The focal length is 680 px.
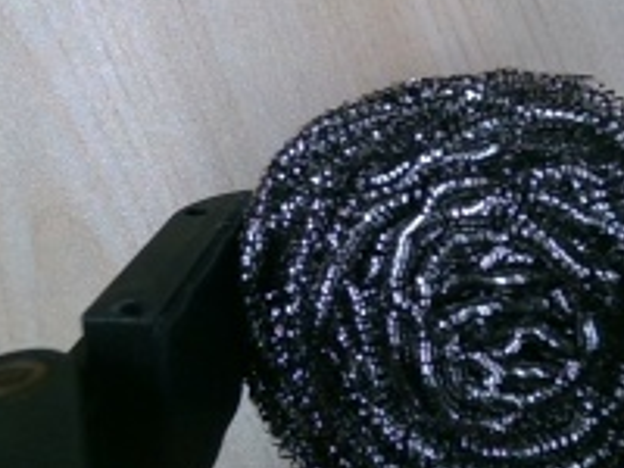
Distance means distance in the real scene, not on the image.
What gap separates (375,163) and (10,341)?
0.082 meters

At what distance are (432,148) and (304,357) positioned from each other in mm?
24

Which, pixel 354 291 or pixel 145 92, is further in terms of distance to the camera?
pixel 145 92

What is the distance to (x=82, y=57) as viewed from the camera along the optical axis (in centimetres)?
11.8

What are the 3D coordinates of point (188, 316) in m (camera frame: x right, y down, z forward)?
(-0.012, 0.008, 0.070)

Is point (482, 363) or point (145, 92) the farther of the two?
point (145, 92)

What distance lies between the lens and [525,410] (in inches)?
2.54

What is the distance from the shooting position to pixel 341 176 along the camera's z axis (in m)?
0.069

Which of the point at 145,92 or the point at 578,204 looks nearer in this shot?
the point at 578,204

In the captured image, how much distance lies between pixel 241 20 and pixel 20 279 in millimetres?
57

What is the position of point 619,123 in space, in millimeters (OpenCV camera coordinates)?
(31, -11, 66)

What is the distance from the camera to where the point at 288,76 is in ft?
0.369

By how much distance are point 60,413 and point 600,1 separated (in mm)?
96

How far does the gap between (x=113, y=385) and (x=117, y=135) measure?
0.198 feet

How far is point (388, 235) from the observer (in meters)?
0.067

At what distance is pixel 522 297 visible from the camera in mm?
63

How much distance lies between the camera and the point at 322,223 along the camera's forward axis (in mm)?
69

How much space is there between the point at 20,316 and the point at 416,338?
8.1cm

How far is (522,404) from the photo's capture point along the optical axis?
2.54 inches

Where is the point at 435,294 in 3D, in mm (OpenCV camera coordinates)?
(12, 6, 65)

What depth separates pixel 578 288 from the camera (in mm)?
63
